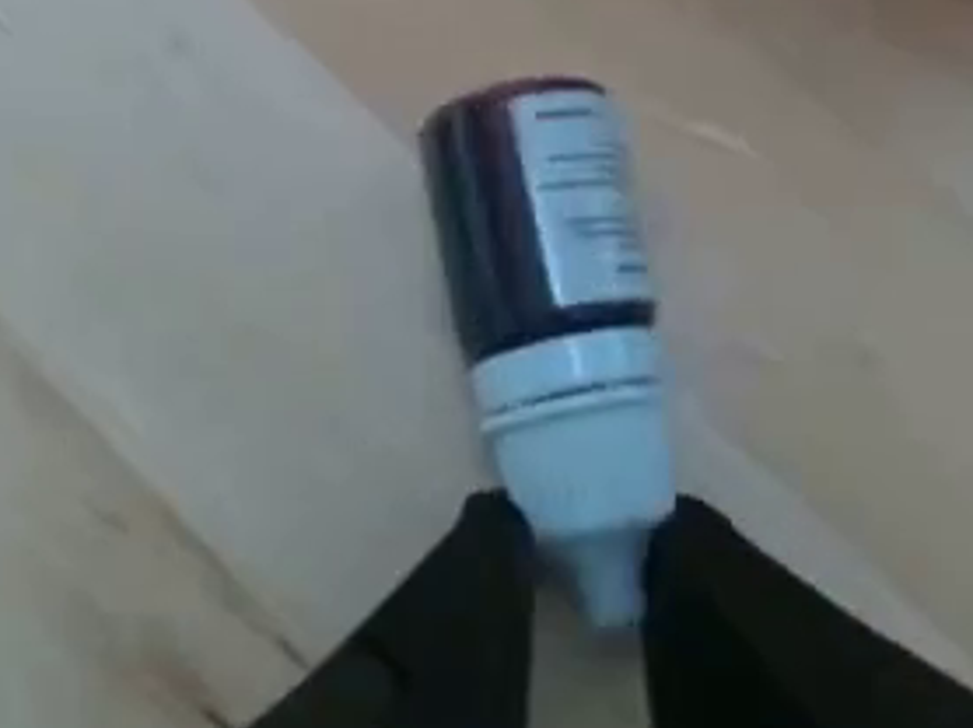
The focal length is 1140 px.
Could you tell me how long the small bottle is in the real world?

49 mm.

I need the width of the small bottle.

17 mm.

